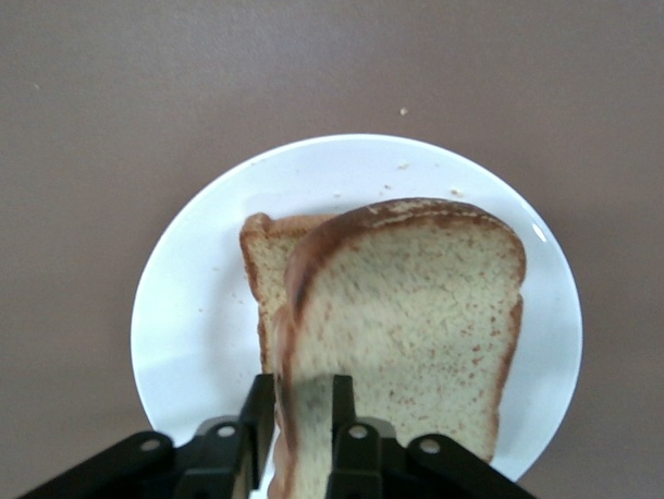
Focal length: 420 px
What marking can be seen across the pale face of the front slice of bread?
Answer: Small brown speckles
The spot at pixel <167, 416> is it farther from camera than the spot at pixel <416, 235>?
Answer: yes
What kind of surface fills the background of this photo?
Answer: It is a plain, smooth brownish-grey surface.
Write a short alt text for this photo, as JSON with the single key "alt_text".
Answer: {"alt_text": "A black gripper reaching toward slices of bread on a round white plate"}
Has the white plate located at <200, 291> got more than 10 centimetres of space between it and the camera?
Answer: yes
